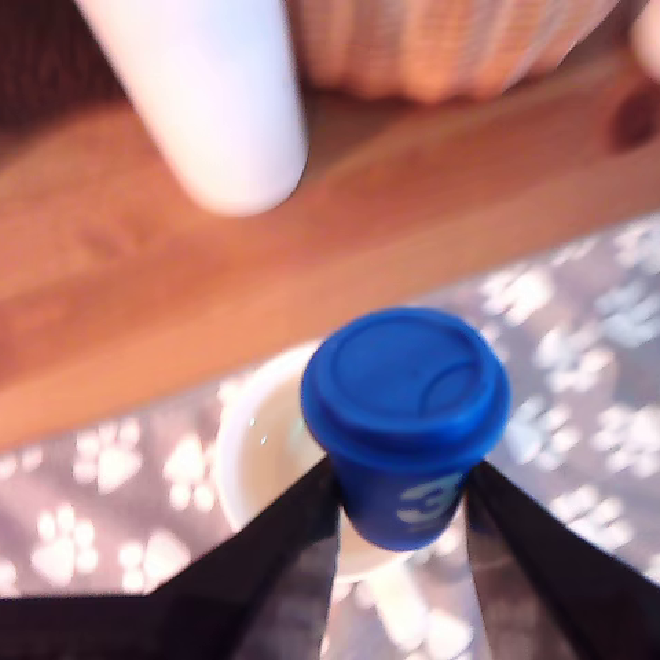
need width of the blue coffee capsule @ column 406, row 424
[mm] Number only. 30
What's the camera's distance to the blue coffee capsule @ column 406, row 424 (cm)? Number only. 8.9
